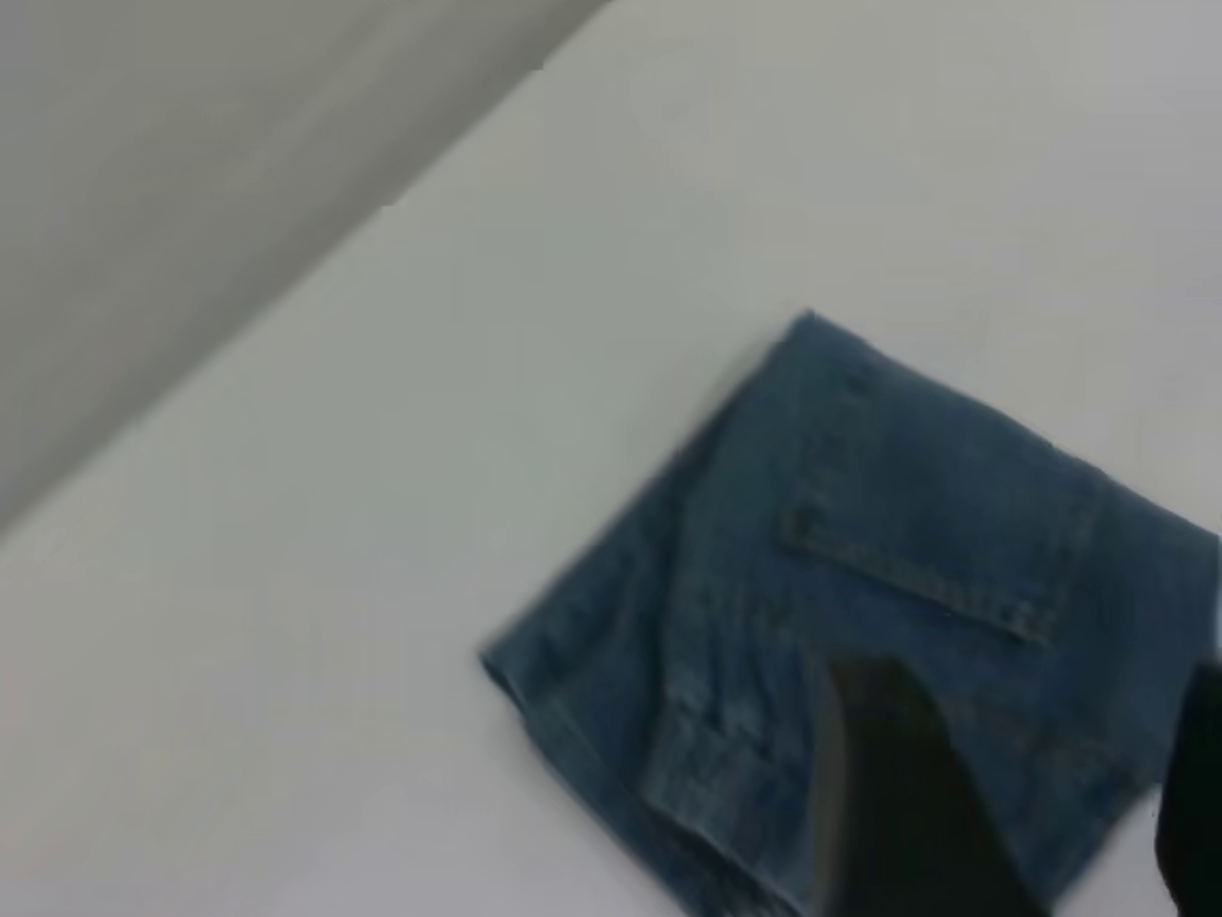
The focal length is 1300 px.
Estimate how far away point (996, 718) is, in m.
0.526
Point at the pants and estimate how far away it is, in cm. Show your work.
Pixel: (883, 550)
Edges: (671, 461), (1091, 860)
Span in pixels = sqrt((1091 - 671)^2 + (860 - 461)^2) = 579 px
Actual span ≈ 25.0 cm
Depth = focal length * actual span / span in pixels = 1300 * 25.0 / 579 = 56.1 cm
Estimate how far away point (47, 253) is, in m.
0.685
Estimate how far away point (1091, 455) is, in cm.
62.9
